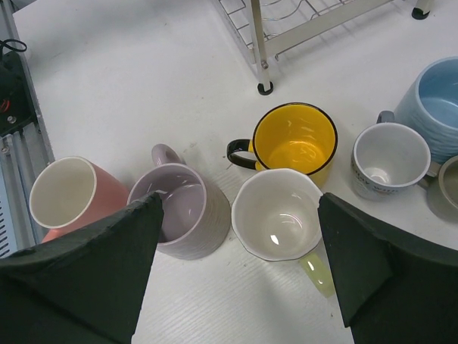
If the lilac ceramic mug located at (180, 242) marks the destination, how far should the yellow mug located at (295, 137) travel left/right, up/down and forward/back as the camera sees it?
A: 5.1 inches to the left, then 4.4 inches down, then 3.5 inches back
B: 5.1 inches to the left, then 4.4 inches up, then 3.5 inches back
C: 5.1 inches to the right, then 4.4 inches down, then 3.5 inches back
D: 5.1 inches to the right, then 4.4 inches up, then 3.5 inches back
A
With a reach of 17 inches from the fingertips, would the gripper be able to touch the pink mug located at (74, 194) without moving the arm?
A: No
B: Yes
B
